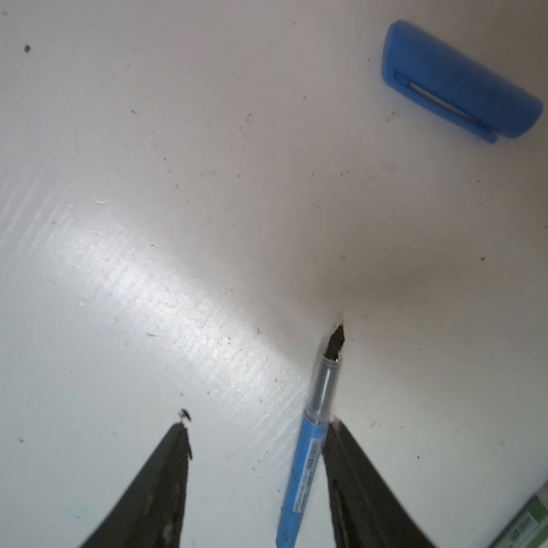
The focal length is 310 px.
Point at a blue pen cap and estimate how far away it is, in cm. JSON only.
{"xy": [445, 81], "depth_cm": 10.5}
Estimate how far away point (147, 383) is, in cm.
14.7
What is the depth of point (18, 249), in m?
0.13
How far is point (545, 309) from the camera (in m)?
0.13
